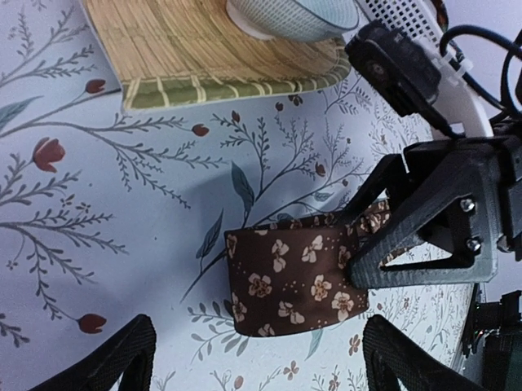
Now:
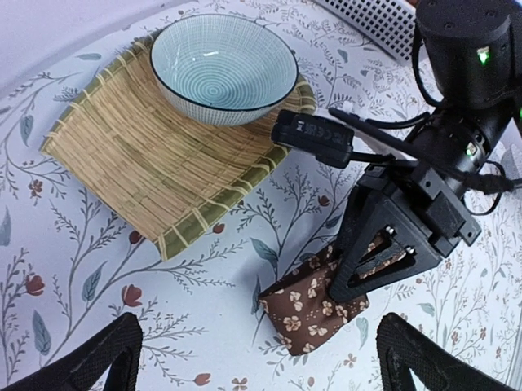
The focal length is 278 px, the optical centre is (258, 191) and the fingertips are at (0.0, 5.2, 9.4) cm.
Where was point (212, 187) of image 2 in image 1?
[223, 71]
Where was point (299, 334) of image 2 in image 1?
[263, 306]
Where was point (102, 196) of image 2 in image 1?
[91, 10]
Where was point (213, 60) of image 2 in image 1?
out of view
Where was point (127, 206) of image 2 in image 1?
[114, 33]
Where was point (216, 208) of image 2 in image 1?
[222, 87]
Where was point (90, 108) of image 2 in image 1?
out of view
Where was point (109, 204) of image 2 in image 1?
[94, 22]
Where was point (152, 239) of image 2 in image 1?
[124, 78]
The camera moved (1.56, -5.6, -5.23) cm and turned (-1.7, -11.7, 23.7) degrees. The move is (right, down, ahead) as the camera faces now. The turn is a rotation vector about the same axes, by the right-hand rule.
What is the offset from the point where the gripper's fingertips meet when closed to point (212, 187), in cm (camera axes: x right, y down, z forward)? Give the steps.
Match in image 1: (223, 71)
Lens distortion: small
With the camera's turn undone = (223, 71) rotated by (1.7, 11.7, -23.7) degrees = (232, 77)
Parallax in y = 77 − 187 = -110 px
Pixels from centre = 77 − 191 = -114 px
Depth = (focal length × move down − pixels from centre × move ahead) ÷ parallax = (278 × (-5.6) − (-114) × (-5.23)) ÷ (-110) = (-1556.8 − 596.22) ÷ (-110) = -2153.02 ÷ (-110) = 19.6 cm
Right of the camera = (x − centre x) × depth ÷ focal length = (212 − 258) × 19.6 ÷ 278 = -3.2 cm
Down from the camera = (y − centre y) × depth ÷ focal length = (187 − 191) × 19.6 ÷ 278 = -0.3 cm
From the fingertips = (right, down, depth) − fingertips = (-3.2, -0.3, 19.6) − (0.0, 5.2, 9.4) = (-3.2, -5.5, 10.2) cm
Between the fingers? no
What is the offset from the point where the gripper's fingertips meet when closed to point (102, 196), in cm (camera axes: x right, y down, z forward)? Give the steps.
Match in image 1: (91, 10)
Lens distortion: too large to triangulate
Depth ≈ 16.1 cm
Right of the camera ≈ -10.1 cm
Down from the camera ≈ 0.3 cm
From the fingertips = (right, down, depth) − fingertips = (-10.1, 0.3, 16.1) − (0.0, 5.2, 9.4) = (-10.1, -4.9, 6.7) cm
Between the fingers? no
